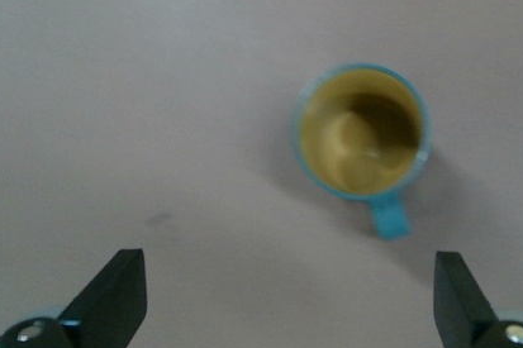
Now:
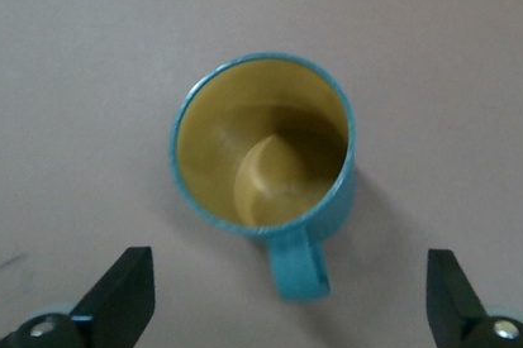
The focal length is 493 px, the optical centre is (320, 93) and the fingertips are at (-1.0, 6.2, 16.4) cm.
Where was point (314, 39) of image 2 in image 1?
[374, 27]
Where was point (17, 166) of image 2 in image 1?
[148, 145]
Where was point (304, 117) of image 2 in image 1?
[375, 98]
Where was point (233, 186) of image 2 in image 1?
[322, 153]
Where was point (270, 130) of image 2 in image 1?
[347, 109]
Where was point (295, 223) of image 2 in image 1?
[390, 190]
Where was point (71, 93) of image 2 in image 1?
[180, 83]
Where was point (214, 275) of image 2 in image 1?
[317, 222]
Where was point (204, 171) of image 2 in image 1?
[309, 150]
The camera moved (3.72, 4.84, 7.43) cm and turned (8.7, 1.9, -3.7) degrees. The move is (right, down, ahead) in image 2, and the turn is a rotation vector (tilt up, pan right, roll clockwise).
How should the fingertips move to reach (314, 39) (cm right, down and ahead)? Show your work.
Same point in image 1: (374, 27)
Lens distortion: small
Without the rotation = (374, 27) rotated by (-8.7, -1.9, 3.7) degrees = (359, 105)
Shift in y = 105 - 39 = 66 px
Pixels from centre = 105 - 93 = 12 px
Depth = (focal length × move down - pixels from centre × move ahead) / shift = (493 × 4.84 - 12 × 7.43) / 66 = (2386.12 - 89.16) / 66 = 2296.96 / 66 = 34.8 cm
Right of the camera = (x - centre x) × depth / focal length = (314 - 320) × 34.8 / 493 = -0.4 cm
Down from the camera = (y - centre y) × depth / focal length = (39 - 93) × 34.8 / 493 = -3.8 cm
From the fingertips = (right, down, depth) - fingertips = (-0.4, -3.8, 34.8) - (-1.0, 6.2, 16.4) = (0.6, -10.0, 18.4) cm
Between the fingers? no
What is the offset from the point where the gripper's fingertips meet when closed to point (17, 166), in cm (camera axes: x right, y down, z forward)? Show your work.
Same point in image 1: (148, 145)
Lens distortion: small
Without the rotation = (148, 145) rotated by (-8.7, -1.9, 3.7) degrees = (119, 211)
Shift in x = 119 - 17 = 102 px
Pixels from centre = 119 - 320 = -201 px
Depth = (focal length × move right - pixels from centre × move ahead) / shift = (493 × 3.72 - (-201) × 7.43) / 102 = (1833.96 - (-1493.43)) / 102 = 3327.39 / 102 = 32.6 cm
Right of the camera ≈ -20.4 cm
Down from the camera ≈ 4.8 cm
From the fingertips = (right, down, depth) - fingertips = (-20.4, 4.8, 32.6) - (-1.0, 6.2, 16.4) = (-19.4, -1.4, 16.2) cm
Between the fingers? no
